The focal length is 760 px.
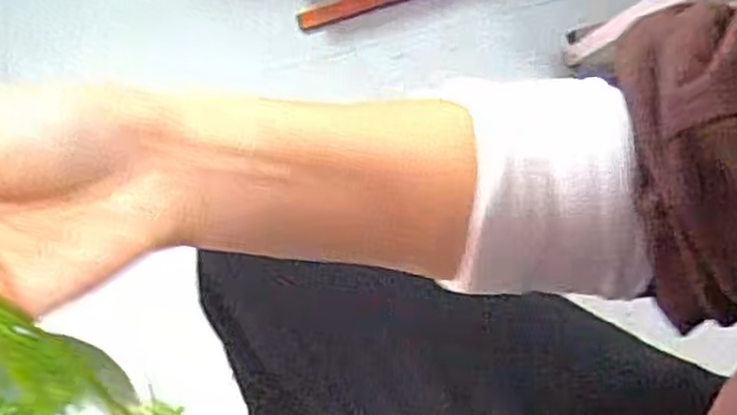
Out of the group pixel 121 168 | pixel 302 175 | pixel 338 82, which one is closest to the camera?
pixel 121 168

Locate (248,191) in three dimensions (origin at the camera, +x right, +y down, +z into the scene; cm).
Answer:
(-4.0, -0.6, 25.1)

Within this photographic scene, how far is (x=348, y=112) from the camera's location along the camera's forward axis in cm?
27.6

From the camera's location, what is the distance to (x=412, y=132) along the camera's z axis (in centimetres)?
27.6

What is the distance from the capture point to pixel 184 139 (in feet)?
0.794

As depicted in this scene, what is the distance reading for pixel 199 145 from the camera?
244 millimetres

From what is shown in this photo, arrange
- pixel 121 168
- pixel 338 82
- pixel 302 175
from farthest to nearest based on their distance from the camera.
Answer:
pixel 338 82 > pixel 302 175 > pixel 121 168

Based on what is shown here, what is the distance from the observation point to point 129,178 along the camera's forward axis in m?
0.232

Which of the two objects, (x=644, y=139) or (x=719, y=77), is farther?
(x=644, y=139)

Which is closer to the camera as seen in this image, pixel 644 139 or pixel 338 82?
pixel 644 139

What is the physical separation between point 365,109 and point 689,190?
0.117 metres

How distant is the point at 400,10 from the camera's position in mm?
1335

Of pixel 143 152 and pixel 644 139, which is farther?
pixel 644 139

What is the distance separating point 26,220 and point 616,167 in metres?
0.200

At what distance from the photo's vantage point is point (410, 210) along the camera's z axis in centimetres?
27.1

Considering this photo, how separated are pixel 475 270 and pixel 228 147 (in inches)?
4.10

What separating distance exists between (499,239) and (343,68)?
1032 millimetres

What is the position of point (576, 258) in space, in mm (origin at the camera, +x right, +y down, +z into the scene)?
(79, 19, 291)

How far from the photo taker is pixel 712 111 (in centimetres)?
24.7

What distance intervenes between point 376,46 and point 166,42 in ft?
1.438

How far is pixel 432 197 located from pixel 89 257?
116 millimetres

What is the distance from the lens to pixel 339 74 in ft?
4.177

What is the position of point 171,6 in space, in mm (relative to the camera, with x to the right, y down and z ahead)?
(-389, -397, 1469)
